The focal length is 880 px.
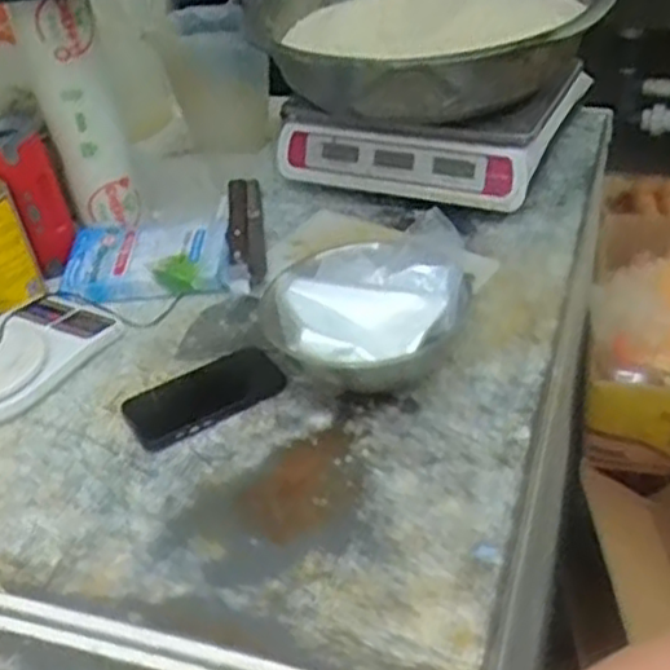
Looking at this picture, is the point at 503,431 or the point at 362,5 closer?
the point at 503,431

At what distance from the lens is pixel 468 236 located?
3.429 feet

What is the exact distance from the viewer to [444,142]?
1054 millimetres

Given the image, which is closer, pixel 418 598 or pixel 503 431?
pixel 418 598

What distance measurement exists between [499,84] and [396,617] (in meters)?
0.639

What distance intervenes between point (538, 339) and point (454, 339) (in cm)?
10.1

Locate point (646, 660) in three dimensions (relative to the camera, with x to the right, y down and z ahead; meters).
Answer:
(0.141, 0.148, 0.400)

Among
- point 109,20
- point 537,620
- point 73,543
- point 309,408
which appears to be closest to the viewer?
point 73,543

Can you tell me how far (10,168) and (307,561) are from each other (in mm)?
594

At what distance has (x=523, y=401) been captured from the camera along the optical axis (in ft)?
2.739

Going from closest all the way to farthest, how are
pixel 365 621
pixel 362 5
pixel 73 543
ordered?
pixel 365 621, pixel 73 543, pixel 362 5

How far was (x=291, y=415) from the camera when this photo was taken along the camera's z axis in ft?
2.723

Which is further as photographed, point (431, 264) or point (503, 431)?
point (431, 264)

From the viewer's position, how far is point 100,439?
837 mm

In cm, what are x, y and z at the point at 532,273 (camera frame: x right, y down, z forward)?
(22.9, -7.1, 102.0)

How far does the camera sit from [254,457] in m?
0.800

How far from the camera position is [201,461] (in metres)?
0.800

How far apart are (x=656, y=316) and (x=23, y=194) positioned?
83.7cm

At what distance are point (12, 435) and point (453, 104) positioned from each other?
0.601 m

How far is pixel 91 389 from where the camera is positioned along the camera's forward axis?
2.958 ft

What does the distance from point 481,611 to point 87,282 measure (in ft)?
2.014

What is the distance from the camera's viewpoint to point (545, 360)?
0.893 m

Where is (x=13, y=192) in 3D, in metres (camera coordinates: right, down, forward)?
(-0.370, -0.165, 1.013)
